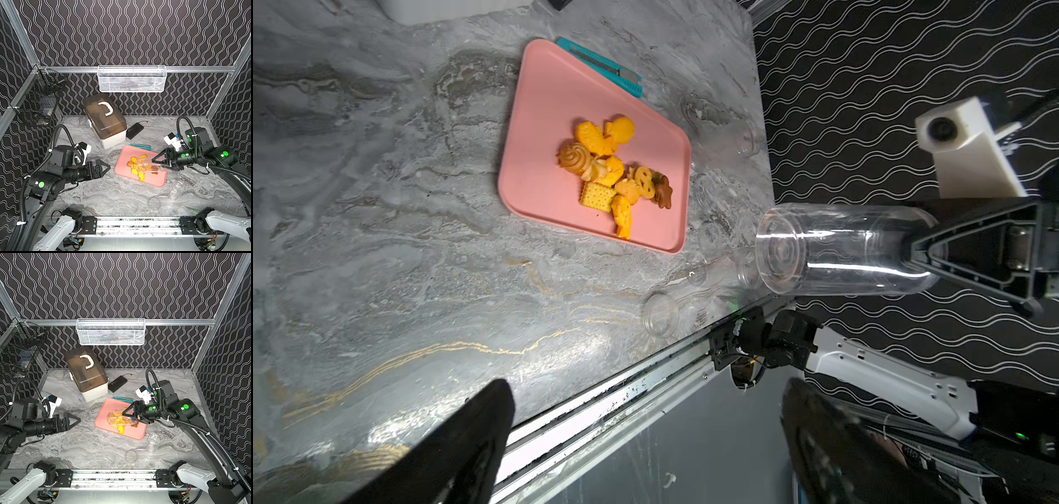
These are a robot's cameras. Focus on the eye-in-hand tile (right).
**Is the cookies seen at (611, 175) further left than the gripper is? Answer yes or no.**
yes

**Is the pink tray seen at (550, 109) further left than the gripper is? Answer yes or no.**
yes

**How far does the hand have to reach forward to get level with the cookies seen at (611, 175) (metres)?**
0.329 metres

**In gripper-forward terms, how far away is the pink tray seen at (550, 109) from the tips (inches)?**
13.1 inches

